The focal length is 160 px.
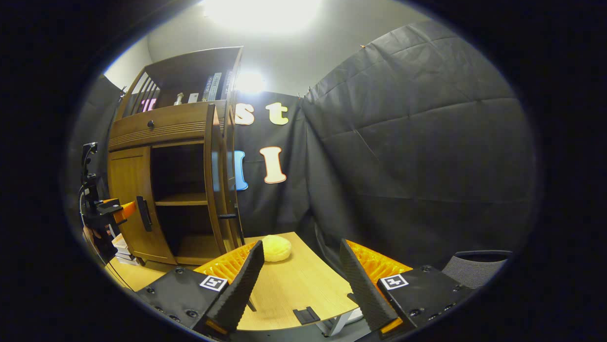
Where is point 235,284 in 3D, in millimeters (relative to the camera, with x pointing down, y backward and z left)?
(73, -61, 39)

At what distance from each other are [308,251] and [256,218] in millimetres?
614

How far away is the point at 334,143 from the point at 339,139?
0.050 m

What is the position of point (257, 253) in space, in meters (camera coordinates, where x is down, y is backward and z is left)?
(0.084, -0.121, 0.041)

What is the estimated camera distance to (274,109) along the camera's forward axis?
1396mm

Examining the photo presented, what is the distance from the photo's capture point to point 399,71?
436 mm

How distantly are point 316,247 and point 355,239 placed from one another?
16.98 inches

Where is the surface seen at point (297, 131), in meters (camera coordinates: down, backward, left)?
(-0.418, -1.448, 0.059)

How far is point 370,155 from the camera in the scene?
668mm

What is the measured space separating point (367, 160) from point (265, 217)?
3.116 feet

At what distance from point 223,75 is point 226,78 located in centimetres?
3.9

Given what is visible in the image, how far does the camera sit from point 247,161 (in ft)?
3.895

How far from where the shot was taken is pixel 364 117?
68.9 centimetres

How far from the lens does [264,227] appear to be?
1.213 metres

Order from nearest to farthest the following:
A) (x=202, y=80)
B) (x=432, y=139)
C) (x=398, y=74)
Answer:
(x=432, y=139) → (x=398, y=74) → (x=202, y=80)

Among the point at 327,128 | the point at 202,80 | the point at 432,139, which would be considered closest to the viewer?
the point at 432,139

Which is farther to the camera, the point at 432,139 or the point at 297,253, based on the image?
the point at 297,253

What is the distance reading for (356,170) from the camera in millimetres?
762

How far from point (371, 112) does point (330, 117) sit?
0.391 meters

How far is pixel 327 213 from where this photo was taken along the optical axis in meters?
1.068

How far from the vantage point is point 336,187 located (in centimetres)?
101.9

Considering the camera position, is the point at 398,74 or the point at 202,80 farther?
the point at 202,80

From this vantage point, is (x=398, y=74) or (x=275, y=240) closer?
(x=398, y=74)
